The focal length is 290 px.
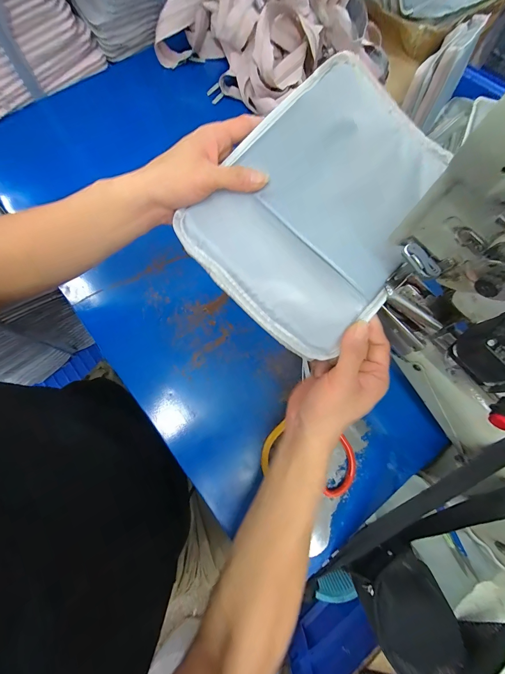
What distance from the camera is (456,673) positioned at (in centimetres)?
33.6

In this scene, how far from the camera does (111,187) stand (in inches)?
11.01

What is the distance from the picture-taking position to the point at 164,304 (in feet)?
1.45

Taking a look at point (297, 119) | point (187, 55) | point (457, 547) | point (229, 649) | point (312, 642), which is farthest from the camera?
point (312, 642)

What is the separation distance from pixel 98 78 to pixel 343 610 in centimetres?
140.3

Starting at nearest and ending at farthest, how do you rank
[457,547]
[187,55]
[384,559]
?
[384,559]
[457,547]
[187,55]

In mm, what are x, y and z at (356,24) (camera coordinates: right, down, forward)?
(232, -696, 637)

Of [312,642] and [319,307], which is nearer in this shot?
[319,307]

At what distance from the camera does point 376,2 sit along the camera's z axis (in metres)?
0.80

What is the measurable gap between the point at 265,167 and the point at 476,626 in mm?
616

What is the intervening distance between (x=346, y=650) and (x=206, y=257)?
0.99 metres

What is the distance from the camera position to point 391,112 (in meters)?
0.33

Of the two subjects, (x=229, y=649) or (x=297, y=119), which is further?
(x=297, y=119)

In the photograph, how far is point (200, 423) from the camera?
42.3cm

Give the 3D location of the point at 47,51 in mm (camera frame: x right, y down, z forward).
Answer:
(-360, -501, 501)

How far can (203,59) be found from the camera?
581 mm

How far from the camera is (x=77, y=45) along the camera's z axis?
1.708 ft

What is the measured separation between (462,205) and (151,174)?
0.26m

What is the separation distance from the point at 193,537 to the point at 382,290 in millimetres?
489

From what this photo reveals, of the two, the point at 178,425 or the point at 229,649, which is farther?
the point at 178,425

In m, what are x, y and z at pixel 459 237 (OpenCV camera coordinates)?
(0.137, -0.066, 0.189)

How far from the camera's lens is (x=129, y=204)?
28.5cm

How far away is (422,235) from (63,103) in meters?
0.71
